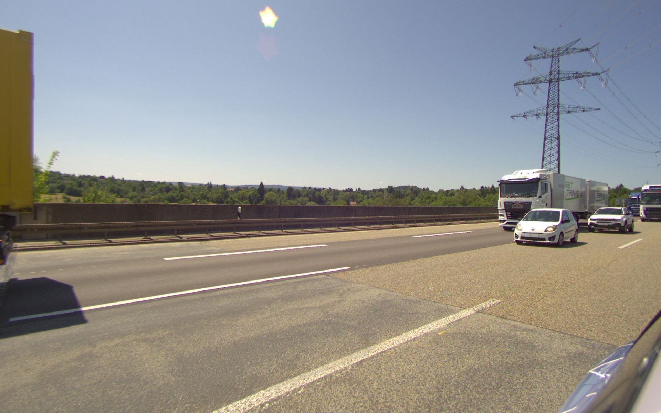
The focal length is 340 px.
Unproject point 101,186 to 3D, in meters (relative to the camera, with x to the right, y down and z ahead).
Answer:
(-12.86, -0.90, 19.60)

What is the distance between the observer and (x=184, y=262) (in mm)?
8516

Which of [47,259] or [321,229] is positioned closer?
[47,259]

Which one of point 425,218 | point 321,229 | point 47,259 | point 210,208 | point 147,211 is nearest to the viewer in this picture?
point 47,259

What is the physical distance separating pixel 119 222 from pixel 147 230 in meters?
1.78

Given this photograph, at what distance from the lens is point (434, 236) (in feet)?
55.4

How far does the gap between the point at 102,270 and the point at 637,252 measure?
1583 cm

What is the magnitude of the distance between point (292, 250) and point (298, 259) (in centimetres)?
196

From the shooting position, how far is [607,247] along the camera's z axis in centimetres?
1253

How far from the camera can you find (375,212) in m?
23.8

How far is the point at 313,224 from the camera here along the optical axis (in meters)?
20.2

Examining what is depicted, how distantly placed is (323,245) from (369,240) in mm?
2944

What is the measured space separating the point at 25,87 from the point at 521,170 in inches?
948

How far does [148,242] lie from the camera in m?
12.7

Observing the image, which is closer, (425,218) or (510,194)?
(510,194)

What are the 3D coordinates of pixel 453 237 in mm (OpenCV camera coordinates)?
(5981, 1602, 16052)

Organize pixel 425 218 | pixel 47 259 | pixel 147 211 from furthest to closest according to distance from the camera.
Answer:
pixel 425 218, pixel 147 211, pixel 47 259

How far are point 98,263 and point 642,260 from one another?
1457 centimetres

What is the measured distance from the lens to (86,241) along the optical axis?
12035mm

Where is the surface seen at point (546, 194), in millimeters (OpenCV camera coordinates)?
(13153, -447, 20355)

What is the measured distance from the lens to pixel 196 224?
47.4 feet

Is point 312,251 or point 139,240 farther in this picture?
point 139,240

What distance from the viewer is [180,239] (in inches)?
531
